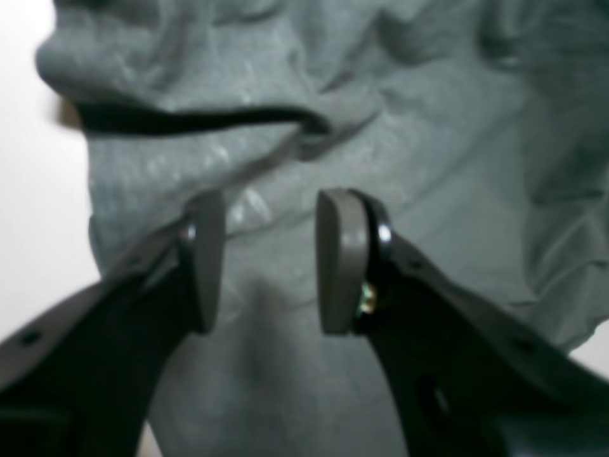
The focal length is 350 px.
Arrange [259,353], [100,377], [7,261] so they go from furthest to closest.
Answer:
[259,353] > [7,261] > [100,377]

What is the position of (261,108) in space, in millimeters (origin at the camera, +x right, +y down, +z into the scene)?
(-22, -60, 174)

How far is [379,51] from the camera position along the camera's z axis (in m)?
0.208

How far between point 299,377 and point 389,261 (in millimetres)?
132

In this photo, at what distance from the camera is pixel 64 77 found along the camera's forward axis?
13.4 centimetres

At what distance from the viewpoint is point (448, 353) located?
69 mm

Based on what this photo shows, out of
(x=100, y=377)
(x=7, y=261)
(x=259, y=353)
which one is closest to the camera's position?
(x=100, y=377)

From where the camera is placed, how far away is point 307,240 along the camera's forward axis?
0.633 ft

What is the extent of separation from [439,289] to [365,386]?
160mm

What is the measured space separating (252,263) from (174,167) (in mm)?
64

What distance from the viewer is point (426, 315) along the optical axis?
76 millimetres

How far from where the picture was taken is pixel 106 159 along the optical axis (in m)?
0.150

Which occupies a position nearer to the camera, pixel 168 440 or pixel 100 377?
pixel 100 377

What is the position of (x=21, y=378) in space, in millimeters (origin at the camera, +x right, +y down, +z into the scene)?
(-41, 22, 46)

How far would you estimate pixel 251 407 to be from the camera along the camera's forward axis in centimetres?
18.6

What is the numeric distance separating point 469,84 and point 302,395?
0.219m

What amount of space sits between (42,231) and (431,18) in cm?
23.9

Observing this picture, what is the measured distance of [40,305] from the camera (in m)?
0.141

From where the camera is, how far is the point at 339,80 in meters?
0.200

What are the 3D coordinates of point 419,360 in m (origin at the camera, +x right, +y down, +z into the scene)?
(0.025, 0.029, 0.079)

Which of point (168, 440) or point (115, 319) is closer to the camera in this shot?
point (115, 319)

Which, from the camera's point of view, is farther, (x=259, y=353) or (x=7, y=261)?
(x=259, y=353)

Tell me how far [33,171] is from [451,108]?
232 mm
